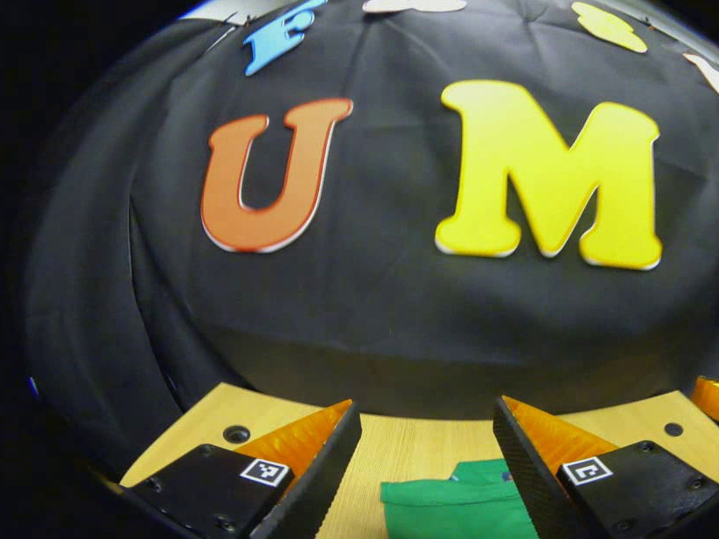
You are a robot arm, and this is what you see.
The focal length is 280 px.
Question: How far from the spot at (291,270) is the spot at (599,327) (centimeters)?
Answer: 36.3 cm

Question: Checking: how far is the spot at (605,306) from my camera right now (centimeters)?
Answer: Maybe 21.5 cm.

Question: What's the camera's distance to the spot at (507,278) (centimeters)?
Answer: Looks like 24.4 cm.

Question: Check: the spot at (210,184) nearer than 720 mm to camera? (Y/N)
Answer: Y.

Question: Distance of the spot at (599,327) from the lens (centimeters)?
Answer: The camera is 22.2 cm from the spot at (599,327).

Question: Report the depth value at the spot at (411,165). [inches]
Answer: 10.0 in from the camera.

